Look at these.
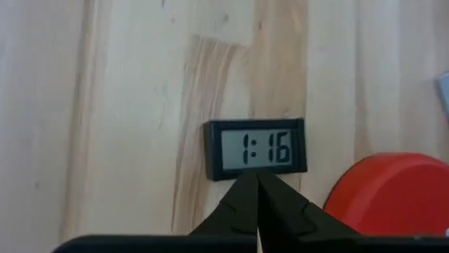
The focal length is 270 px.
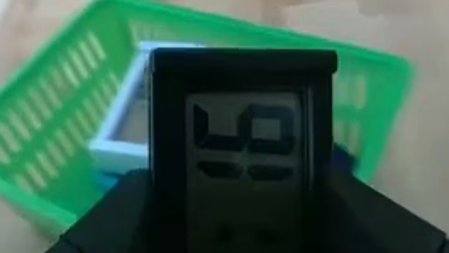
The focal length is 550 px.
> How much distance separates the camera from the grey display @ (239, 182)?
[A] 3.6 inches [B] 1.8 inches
[A] 3.6 inches
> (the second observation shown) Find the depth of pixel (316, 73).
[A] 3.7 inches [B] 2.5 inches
[A] 3.7 inches
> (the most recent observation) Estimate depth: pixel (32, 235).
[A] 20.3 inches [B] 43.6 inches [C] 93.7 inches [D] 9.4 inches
[D] 9.4 inches
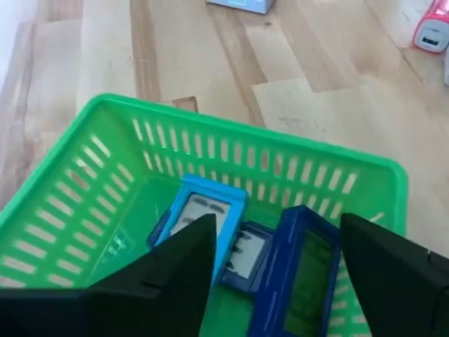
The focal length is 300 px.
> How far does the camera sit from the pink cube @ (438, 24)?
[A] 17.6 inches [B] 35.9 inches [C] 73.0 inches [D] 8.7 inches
[D] 8.7 inches
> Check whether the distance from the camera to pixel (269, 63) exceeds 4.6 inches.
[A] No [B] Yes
[B] Yes
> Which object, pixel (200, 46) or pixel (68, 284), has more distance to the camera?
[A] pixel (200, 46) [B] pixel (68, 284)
[A] pixel (200, 46)
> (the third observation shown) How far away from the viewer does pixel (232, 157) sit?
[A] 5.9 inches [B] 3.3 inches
[A] 5.9 inches
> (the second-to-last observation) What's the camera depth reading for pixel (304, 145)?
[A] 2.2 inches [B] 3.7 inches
[B] 3.7 inches
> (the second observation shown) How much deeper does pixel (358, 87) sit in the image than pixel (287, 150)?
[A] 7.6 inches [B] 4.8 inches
[B] 4.8 inches
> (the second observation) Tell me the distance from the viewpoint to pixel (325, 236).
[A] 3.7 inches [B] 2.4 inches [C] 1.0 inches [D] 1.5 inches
[A] 3.7 inches
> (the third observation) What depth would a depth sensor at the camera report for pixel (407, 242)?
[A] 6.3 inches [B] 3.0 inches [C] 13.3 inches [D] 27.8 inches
[B] 3.0 inches
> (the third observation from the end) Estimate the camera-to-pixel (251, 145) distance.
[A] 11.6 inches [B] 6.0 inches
[B] 6.0 inches
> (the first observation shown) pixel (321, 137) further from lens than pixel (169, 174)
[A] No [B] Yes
[B] Yes
